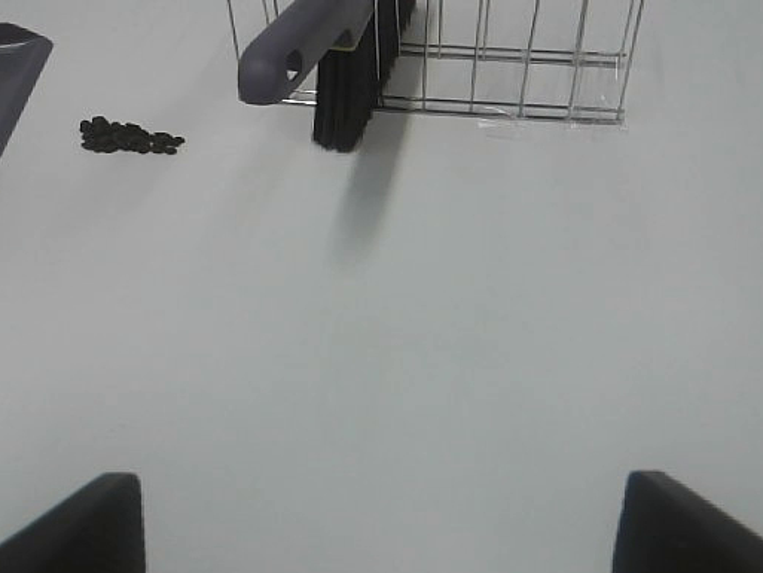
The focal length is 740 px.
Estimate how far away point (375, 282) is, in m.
0.465
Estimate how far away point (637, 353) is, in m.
0.422
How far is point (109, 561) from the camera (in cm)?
10.5
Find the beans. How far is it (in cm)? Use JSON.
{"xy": [130, 139], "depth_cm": 56.2}
